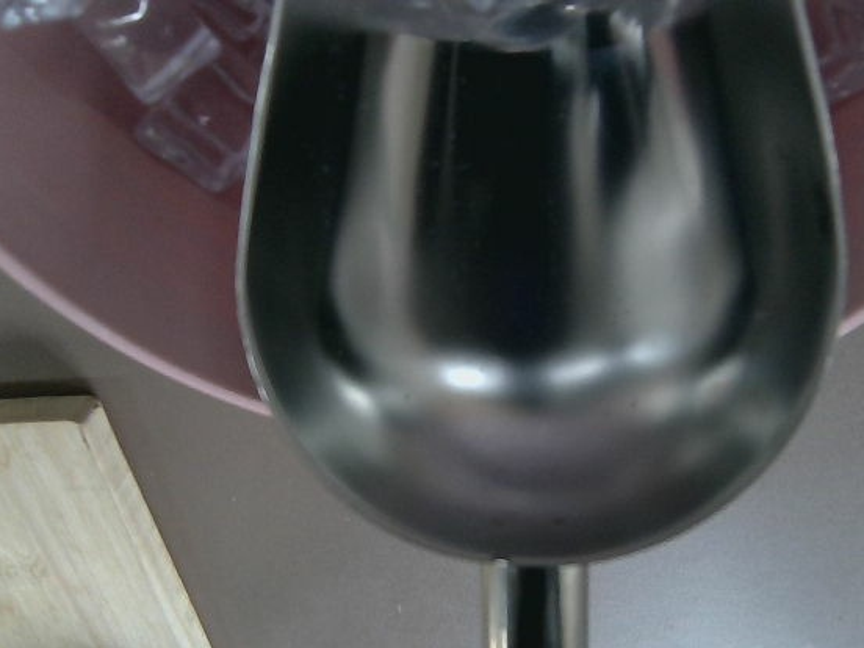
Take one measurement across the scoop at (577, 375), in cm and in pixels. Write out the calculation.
Actual size ≈ 10.1 cm
Edge pixels: (254, 375), (819, 375)
Apparent size = 819 - 254 = 565 px
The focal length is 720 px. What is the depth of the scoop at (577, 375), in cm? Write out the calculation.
Depth = focal length * actual size / apparent size = 720 * 10.1 / 565 = 12.9 cm
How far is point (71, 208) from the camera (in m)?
0.137
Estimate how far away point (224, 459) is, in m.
0.278
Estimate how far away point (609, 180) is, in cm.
13.3
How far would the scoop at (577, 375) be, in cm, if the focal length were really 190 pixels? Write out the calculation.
Depth = focal length * actual size / apparent size = 190 * 10.1 / 565 = 3.4 cm
